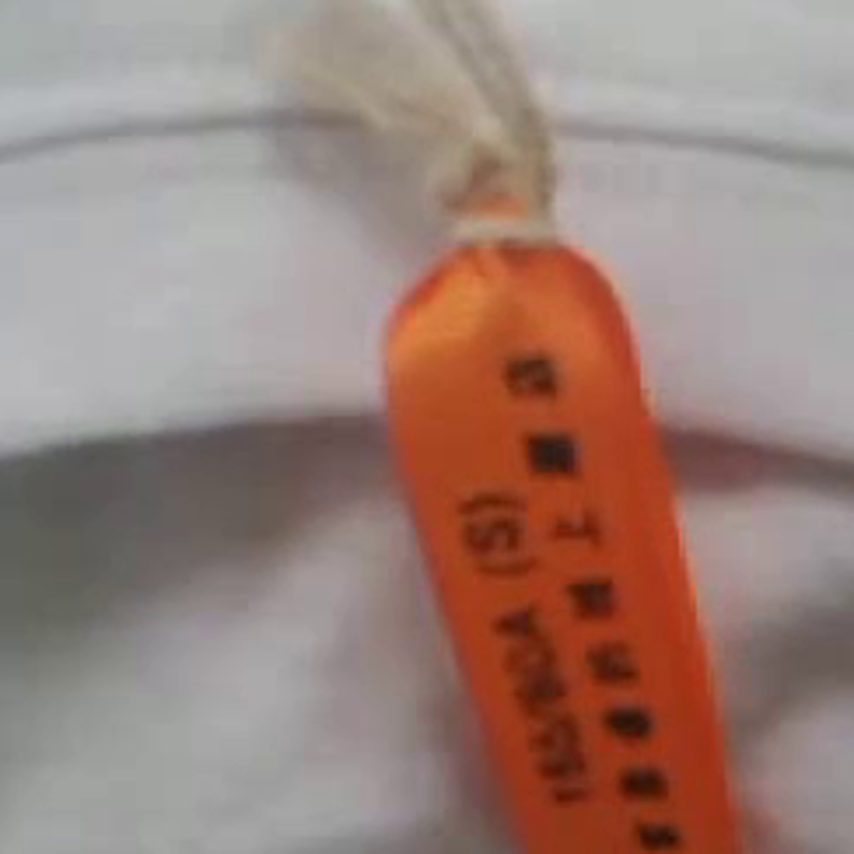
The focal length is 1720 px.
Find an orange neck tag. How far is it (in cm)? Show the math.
Position in the image: (533, 467)
Opposite edges: (445, 621), (685, 556)
Size in pixels = sqrt((685 - 445)**2 + (621 - 556)**2) = 249 px
True size ~ 1.5 cm
Depth = focal length * true size / size in pixels = 1720 * 1.5 / 249 = 10.4 cm
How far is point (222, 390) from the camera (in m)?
0.102
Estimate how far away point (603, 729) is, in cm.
10.6
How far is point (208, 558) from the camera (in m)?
0.113
